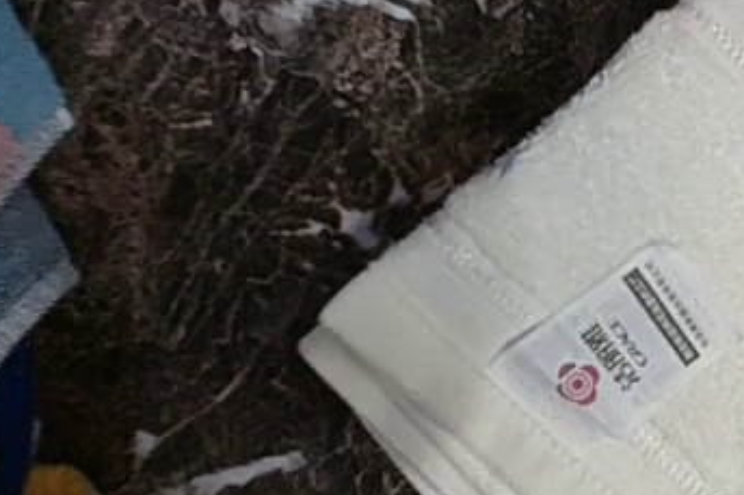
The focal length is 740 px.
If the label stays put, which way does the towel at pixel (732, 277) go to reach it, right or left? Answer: left
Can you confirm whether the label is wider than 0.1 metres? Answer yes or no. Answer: no
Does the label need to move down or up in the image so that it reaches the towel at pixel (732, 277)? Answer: up
